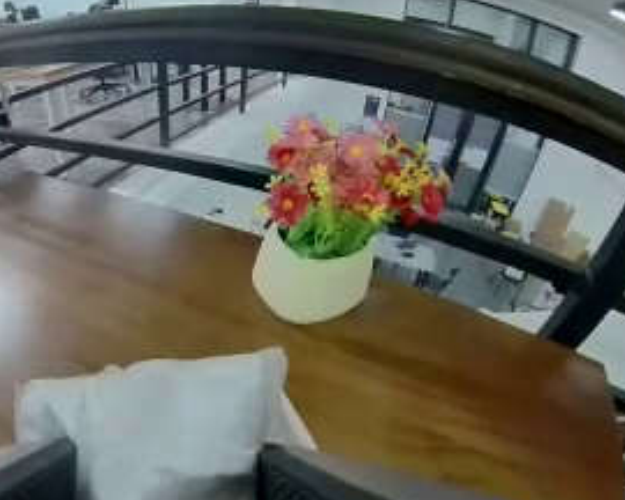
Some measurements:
Operator: The spot at [362, 211]: less than 180 mm from camera?
Robot: nope
Operator: Based on this photo, what's the distance between the dark wooden table located at [17, 309] and the spot at [427, 315]? Measure in millimetres. Digits only.
Robot: 487
Operator: For this image, is the spot at [128, 255] less than 900 mm away from the camera?
Robot: yep
